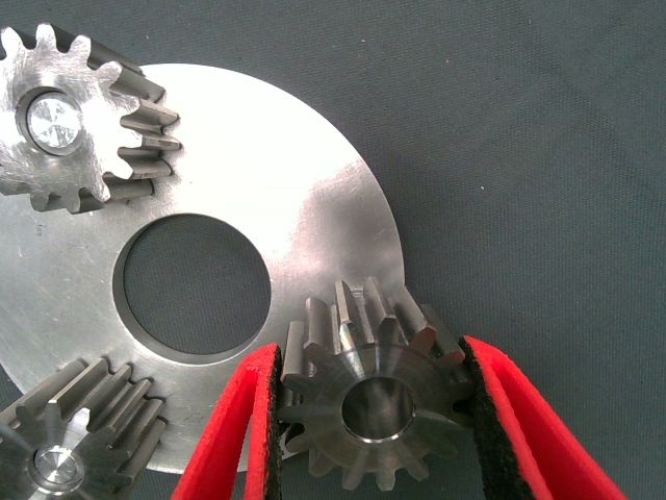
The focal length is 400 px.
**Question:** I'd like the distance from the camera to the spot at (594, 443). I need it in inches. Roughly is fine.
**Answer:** about 6 inches

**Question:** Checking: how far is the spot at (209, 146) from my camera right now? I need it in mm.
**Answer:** about 122 millimetres

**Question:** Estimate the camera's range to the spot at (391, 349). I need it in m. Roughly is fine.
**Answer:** about 0.08 metres

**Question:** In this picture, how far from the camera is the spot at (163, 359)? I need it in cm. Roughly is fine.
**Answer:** about 14 centimetres

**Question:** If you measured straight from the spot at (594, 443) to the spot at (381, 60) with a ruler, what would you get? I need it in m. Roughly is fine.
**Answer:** about 0.17 metres

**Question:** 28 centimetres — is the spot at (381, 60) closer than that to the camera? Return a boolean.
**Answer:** true

